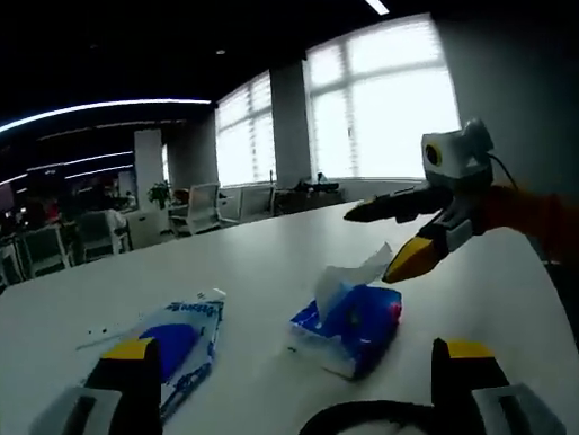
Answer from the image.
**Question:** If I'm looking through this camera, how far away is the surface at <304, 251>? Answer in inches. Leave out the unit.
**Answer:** 24.9

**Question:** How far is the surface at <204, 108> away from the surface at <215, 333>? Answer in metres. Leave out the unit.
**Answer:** 5.349

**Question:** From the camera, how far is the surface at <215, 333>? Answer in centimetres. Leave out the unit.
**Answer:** 28.1

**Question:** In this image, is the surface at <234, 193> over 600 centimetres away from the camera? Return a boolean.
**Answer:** False

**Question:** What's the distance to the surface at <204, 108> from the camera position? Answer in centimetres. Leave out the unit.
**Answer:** 462.0

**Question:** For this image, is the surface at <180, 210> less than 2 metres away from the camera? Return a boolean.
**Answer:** False

